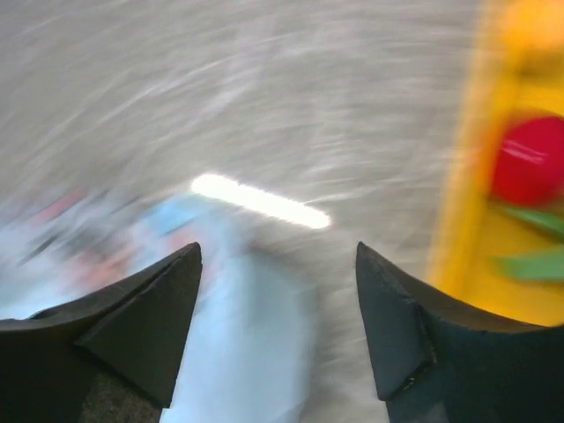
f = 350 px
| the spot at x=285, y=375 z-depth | 0.35 meters. |
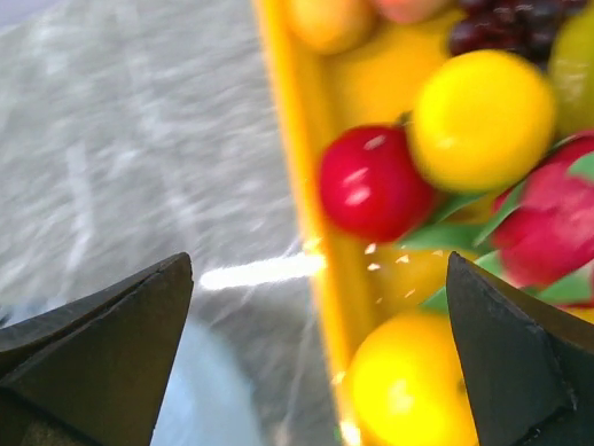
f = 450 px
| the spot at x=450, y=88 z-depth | 0.22 meters. |
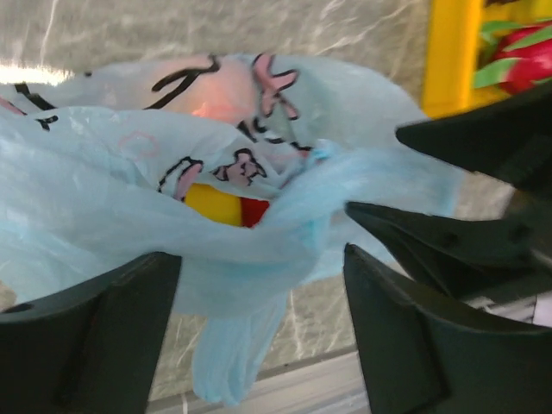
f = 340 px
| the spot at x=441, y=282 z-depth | 0.17 meters. |
